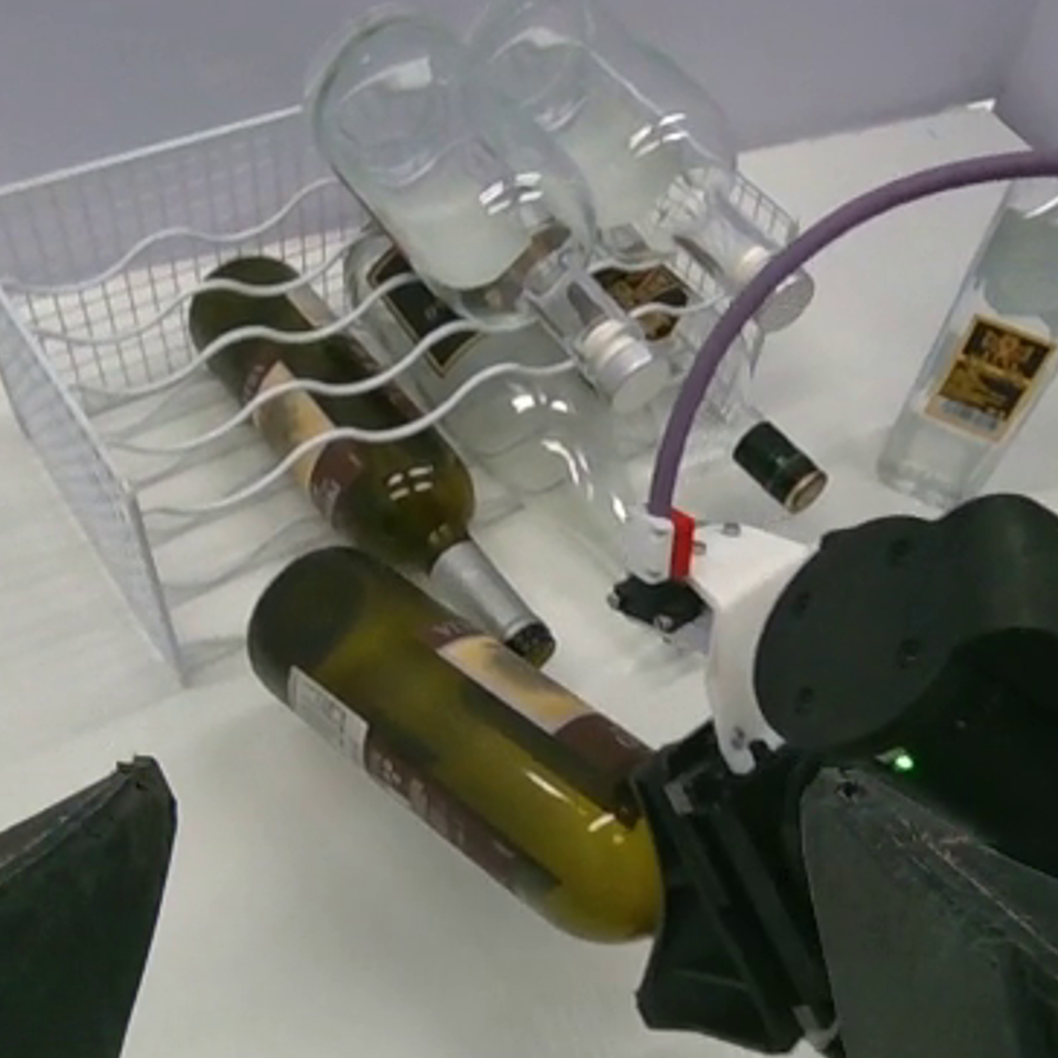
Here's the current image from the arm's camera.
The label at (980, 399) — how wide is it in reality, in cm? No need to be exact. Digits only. 4
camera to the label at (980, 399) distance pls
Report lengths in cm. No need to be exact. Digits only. 62
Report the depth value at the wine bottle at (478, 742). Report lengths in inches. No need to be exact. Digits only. 17
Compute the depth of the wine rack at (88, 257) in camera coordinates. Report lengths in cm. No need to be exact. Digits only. 62
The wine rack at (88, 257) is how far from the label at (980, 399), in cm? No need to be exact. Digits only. 49
